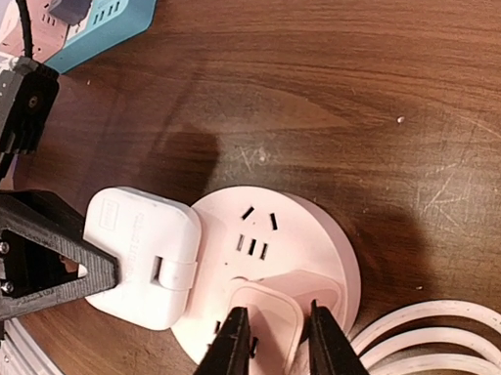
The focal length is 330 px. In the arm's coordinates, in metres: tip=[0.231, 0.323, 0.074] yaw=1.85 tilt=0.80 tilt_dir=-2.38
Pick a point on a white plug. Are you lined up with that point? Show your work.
White plug: at (153, 232)
Going straight down, the gripper lands at: (279, 322)
Error right in the picture ≈ -0.068 m
Error up in the picture ≈ 0.029 m
Picture right, in the arm's axes = (cos(yaw), sin(yaw)) = (cos(1.85), sin(1.85)) = (-0.276, 0.961)
Picture up, in the arm's axes = (-sin(yaw), cos(yaw)) = (-0.961, -0.276)
Move = error right * picture right + error up * picture up = -0.068 * (-0.276, 0.961) + 0.029 * (-0.961, -0.276) = (-0.009, -0.073) m
Goal = tip + move = (0.231, 0.323) + (-0.009, -0.073) = (0.222, 0.250) m
Distance to move = sqrt((-0.009)^2 + (-0.073)^2) = 0.074 m
Lined up (within 0.02 m)? 0.074 >= 0.02, so no
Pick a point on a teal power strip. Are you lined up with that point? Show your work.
Teal power strip: at (122, 10)
Going straight down, the gripper lands at: (279, 322)
Error right in the picture ≈ -0.154 m
Error up in the picture ≈ 0.202 m
Picture right, in the arm's axes = (cos(yaw), sin(yaw)) = (cos(1.85), sin(1.85)) = (-0.276, 0.961)
Picture up, in the arm's axes = (-sin(yaw), cos(yaw)) = (-0.961, -0.276)
Move = error right * picture right + error up * picture up = -0.154 * (-0.276, 0.961) + 0.202 * (-0.961, -0.276) = (-0.152, -0.204) m
Goal = tip + move = (0.231, 0.323) + (-0.152, -0.204) = (0.079, 0.119) m
Distance to move = sqrt((-0.152)^2 + (-0.204)^2) = 0.254 m
Lined up (within 0.02 m)? 0.254 >= 0.02, so no
